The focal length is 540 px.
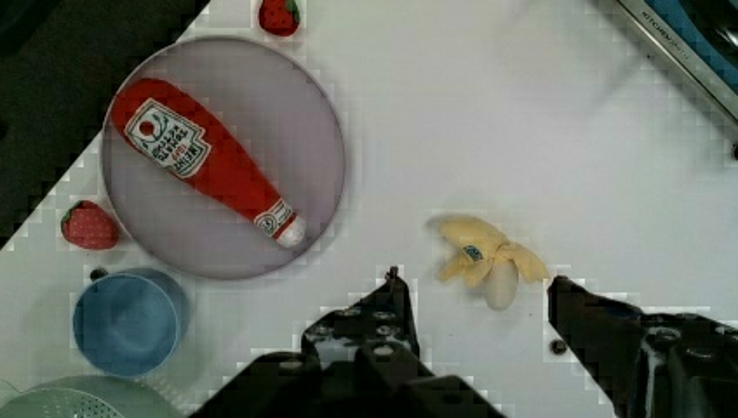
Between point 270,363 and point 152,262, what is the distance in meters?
0.527

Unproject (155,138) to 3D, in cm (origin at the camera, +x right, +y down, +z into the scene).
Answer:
(-20.7, -6.1, 50.4)

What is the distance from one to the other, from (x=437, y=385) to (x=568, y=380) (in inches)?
21.85

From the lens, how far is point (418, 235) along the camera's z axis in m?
0.585

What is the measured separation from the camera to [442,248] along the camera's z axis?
58.6 cm

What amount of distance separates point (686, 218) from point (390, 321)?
0.564m

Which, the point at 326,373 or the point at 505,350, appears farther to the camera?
the point at 505,350

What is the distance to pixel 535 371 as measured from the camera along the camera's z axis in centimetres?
58.4

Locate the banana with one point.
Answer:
(486, 256)

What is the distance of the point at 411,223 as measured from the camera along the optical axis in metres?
0.585

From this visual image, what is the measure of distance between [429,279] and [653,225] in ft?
0.821

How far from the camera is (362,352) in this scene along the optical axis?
11.0cm

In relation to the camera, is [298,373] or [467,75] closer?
[298,373]

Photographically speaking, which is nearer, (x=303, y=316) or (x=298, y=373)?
(x=298, y=373)

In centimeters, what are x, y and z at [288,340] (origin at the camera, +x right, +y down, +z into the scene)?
(-9.7, 14.9, 58.5)

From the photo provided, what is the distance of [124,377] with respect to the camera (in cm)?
54.3

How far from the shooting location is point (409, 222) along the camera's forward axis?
58.5 cm

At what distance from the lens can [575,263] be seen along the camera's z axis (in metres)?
0.583
